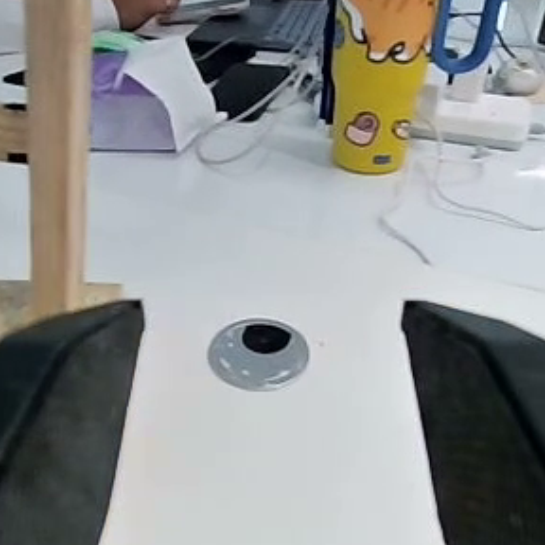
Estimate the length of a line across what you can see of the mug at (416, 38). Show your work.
Physical size ≈ 13.3 cm
Opposite edges: (336, 32), (492, 45)
Apparent size = √((492 − 336)² + (45 − 32)²) = 157 px
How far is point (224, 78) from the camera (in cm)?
72.5
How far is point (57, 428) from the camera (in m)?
0.066
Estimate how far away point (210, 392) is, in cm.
30.6
